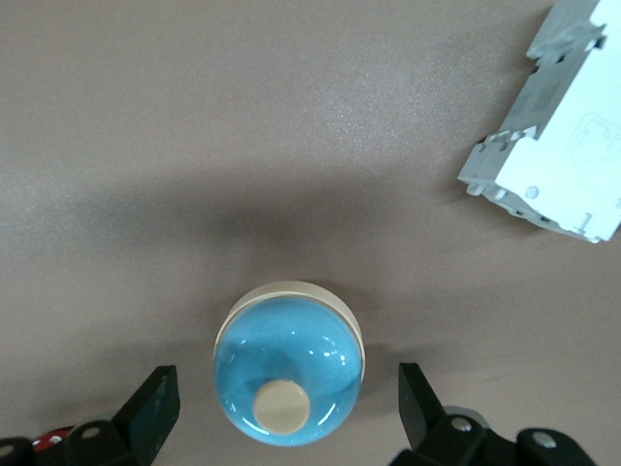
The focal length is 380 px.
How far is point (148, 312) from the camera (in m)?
0.163
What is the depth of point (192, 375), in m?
0.168
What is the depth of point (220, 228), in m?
0.156
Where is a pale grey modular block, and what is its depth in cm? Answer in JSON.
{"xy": [553, 165], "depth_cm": 11.4}
